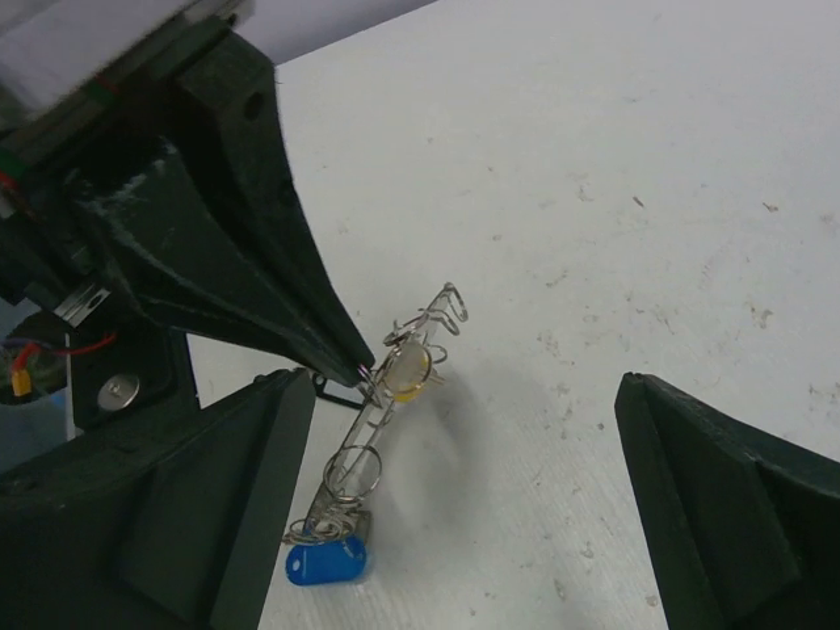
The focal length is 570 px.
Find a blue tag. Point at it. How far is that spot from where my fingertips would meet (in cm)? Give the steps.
Where the fingertips would meet: at (463, 384), depth: about 14.9 cm
Blue tag: at (330, 563), depth: about 29.8 cm
Ahead = object depth - fingertip depth = 29.8 - 14.9 = 14.9 cm
Right of the fingertips: about -7.3 cm
Down from the fingertips: about 11.3 cm
Straight-line distance = sqrt(ahead^2 + right^2 + down^2) = sqrt(14.9^2 + (-7.3)^2 + 11.3^2) = 20.1 cm
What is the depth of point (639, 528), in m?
0.298
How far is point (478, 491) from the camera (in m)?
0.322
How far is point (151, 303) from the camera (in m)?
0.182
